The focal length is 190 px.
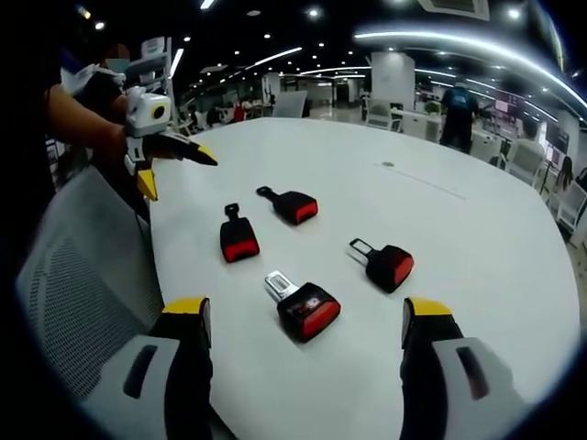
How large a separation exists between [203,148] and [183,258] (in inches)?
7.45

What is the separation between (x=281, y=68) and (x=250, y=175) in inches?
272.55

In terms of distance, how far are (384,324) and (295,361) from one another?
9.6 cm

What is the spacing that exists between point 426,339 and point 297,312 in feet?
0.400

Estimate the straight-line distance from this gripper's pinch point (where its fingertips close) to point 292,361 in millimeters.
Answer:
74

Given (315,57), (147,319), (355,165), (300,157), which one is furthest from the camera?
(315,57)

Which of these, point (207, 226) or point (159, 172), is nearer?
point (207, 226)

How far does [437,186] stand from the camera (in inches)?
15.77

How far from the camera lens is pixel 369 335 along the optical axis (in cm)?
15.7

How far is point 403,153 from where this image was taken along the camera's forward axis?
623mm

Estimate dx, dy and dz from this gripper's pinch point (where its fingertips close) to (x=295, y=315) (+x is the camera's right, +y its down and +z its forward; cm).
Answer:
(-0.8, 2.6, 3.4)

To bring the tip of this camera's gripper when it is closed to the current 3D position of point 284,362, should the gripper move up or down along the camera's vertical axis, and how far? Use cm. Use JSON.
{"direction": "down", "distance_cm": 7.2}

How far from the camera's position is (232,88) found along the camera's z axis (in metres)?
5.287

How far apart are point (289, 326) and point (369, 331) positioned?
8.0 centimetres

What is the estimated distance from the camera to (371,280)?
0.701ft

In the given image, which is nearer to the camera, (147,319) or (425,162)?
(147,319)

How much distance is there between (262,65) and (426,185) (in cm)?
711.6

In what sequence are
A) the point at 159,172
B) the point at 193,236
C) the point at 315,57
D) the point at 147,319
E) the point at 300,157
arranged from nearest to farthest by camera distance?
the point at 147,319
the point at 193,236
the point at 300,157
the point at 159,172
the point at 315,57

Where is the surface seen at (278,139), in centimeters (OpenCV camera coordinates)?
(-10.2, -37.4, 87.0)

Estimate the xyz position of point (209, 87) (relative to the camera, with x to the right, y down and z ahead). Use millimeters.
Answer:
(-3074, -4456, 4986)

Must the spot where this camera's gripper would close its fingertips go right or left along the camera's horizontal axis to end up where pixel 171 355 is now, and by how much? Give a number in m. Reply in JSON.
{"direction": "left", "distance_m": 0.055}

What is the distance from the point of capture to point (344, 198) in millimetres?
374

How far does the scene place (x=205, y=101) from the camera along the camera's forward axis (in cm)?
516.5

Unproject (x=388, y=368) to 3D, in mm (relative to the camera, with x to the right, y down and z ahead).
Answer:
(81, 138, 124)

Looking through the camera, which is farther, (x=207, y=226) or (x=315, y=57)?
(x=315, y=57)

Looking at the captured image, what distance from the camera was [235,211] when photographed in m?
0.358

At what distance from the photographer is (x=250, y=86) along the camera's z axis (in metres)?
5.391
